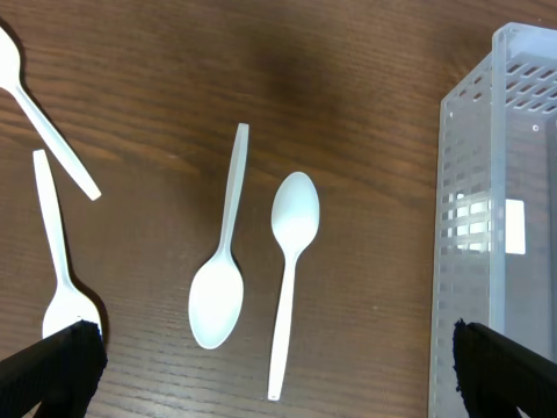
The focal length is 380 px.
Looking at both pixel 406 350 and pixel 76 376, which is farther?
pixel 406 350

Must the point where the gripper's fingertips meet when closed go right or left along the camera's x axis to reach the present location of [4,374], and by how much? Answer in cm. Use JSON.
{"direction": "left", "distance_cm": 4.6}

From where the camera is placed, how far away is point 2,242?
0.265m

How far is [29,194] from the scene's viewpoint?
27.2cm

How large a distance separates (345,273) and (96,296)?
18.5cm

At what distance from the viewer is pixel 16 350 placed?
255mm

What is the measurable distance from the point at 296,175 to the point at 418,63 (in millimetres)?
151

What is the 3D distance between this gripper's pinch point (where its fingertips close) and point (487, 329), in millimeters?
51

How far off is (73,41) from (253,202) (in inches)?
7.52

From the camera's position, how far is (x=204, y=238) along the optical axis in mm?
284

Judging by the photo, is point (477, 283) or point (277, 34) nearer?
point (477, 283)

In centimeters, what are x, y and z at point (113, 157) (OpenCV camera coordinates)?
(-12.5, -3.9, 28.4)

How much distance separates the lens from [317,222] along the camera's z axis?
293 millimetres

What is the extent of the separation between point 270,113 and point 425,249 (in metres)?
0.166

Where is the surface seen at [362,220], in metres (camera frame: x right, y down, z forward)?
(0.067, 0.009, 0.302)

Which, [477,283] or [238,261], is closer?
[477,283]

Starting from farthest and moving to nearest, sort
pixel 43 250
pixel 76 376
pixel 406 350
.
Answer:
pixel 406 350, pixel 43 250, pixel 76 376

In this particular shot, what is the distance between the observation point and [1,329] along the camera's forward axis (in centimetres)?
25.6

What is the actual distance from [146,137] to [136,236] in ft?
0.250

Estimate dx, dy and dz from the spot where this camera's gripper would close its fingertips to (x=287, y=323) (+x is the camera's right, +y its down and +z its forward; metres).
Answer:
(0.008, 0.051, 0.185)

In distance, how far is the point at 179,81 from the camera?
0.299 meters

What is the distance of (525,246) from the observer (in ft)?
1.033

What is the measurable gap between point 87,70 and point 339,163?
0.211m

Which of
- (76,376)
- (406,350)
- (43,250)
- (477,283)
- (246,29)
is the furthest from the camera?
(246,29)

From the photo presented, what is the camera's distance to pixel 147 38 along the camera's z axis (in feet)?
0.989

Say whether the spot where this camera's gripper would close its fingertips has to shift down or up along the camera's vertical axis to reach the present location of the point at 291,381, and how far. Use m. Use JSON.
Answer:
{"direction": "down", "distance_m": 0.093}

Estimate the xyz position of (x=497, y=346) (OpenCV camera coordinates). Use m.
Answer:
(0.045, 0.028, 0.077)
